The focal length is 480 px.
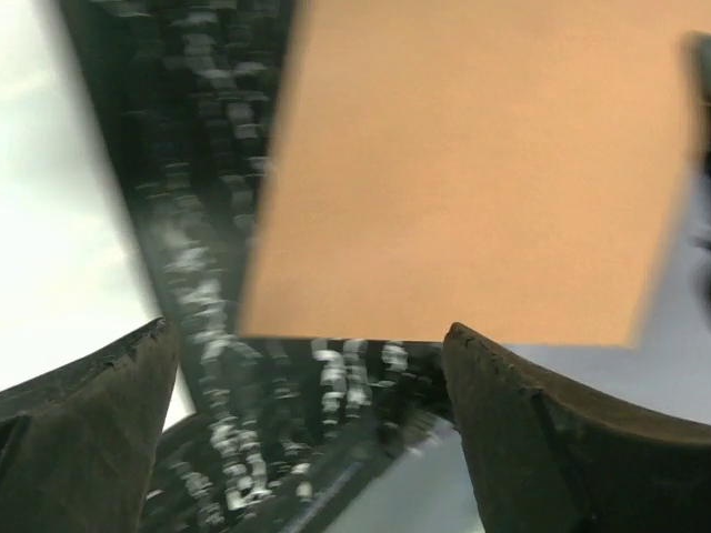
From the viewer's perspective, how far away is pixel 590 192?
29.0cm

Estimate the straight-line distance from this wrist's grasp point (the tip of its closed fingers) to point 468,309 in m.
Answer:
0.133

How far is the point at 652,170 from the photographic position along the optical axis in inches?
12.30

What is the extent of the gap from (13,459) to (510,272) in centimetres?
24.6

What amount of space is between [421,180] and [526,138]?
6.9 centimetres

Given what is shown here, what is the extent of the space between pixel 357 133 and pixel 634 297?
23.4 cm

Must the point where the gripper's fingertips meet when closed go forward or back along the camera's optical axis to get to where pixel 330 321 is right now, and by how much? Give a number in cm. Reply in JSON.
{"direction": "forward", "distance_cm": 6.7}

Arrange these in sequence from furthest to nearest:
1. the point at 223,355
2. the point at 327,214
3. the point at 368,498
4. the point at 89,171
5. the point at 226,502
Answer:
the point at 368,498, the point at 226,502, the point at 223,355, the point at 89,171, the point at 327,214

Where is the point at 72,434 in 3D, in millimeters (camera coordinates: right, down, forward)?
(-50, 30, 80)

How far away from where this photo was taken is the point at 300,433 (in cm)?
50.4

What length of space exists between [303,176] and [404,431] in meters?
0.543

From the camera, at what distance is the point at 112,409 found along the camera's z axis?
0.097 meters

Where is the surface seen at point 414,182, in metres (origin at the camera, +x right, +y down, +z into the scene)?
(0.027, -0.038, 0.224)

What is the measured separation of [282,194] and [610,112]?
0.675 feet

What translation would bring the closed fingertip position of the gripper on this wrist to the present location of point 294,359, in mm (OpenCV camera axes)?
(-46, 73, 325)

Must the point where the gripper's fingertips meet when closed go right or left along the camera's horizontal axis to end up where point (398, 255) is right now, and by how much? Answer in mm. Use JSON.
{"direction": "right", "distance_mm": 34}

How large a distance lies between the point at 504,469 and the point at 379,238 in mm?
132

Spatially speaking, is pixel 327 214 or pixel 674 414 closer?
pixel 327 214

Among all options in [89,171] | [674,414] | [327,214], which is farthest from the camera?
[674,414]

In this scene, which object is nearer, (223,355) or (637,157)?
(637,157)

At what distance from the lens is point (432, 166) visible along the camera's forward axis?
0.227 metres

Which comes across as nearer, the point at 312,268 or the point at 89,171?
the point at 312,268

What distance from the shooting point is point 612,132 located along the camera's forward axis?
289 mm

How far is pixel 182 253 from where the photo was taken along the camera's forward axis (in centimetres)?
35.6

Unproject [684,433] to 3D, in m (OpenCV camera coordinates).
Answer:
(0.044, 0.023, 0.068)

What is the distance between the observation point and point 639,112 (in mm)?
296

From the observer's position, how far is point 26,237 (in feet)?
0.899
